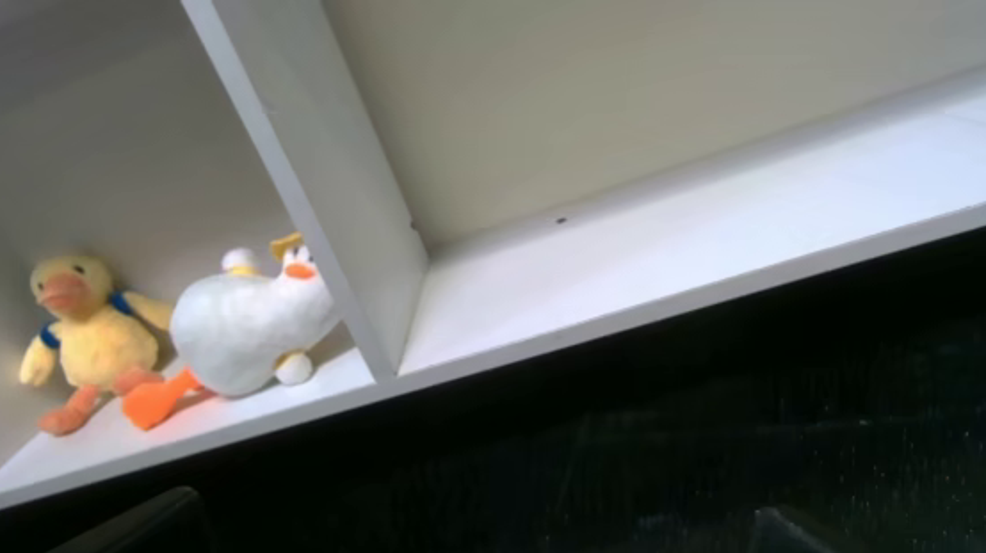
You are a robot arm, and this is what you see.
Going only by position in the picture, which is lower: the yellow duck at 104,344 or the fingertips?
The fingertips are lower in the picture.
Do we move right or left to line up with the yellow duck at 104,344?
Looks like left.
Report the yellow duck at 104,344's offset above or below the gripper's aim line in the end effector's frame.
You'd move 13.9 cm down.
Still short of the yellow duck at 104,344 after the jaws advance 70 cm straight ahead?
Nope
